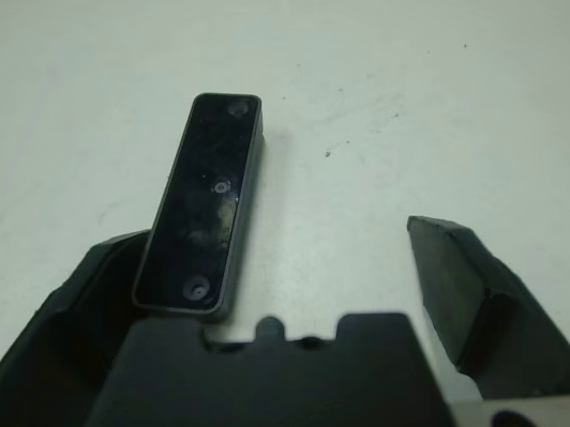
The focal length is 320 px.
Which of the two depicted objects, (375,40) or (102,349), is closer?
(102,349)

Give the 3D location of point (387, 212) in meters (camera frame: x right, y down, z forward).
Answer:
(0.041, 0.000, 0.130)

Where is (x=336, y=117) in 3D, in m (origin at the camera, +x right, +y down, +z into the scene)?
(0.025, -0.046, 0.159)

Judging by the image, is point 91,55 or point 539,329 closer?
point 539,329

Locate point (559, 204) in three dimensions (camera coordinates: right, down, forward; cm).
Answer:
(11.2, -0.3, 13.1)

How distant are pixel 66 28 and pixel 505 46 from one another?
0.854 feet

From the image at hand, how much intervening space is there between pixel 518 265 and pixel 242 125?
0.114m

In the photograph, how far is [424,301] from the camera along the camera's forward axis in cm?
10.6

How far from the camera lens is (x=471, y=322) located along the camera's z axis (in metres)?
0.078

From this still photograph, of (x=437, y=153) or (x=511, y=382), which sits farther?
(x=437, y=153)

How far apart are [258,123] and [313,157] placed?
32 millimetres

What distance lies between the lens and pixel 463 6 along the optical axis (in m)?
0.209

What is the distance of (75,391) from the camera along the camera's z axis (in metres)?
0.072

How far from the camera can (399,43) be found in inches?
7.46

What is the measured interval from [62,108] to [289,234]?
13.7cm

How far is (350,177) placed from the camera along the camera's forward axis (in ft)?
0.458

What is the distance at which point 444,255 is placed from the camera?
0.093 metres

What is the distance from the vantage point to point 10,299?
11.2cm

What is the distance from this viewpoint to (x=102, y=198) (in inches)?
5.32

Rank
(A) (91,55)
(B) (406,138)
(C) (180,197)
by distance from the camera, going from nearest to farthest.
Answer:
(C) (180,197)
(B) (406,138)
(A) (91,55)

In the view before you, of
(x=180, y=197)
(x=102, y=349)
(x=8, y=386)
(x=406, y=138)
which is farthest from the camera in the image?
(x=406, y=138)

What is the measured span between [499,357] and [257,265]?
78 millimetres
